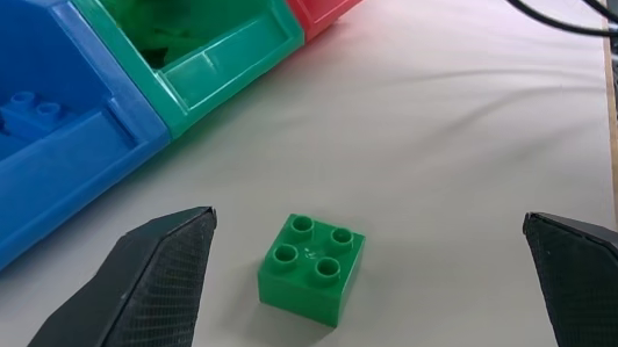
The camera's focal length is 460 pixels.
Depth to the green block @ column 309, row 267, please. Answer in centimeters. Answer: 16.5
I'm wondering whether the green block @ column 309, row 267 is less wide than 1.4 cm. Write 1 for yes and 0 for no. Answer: 0
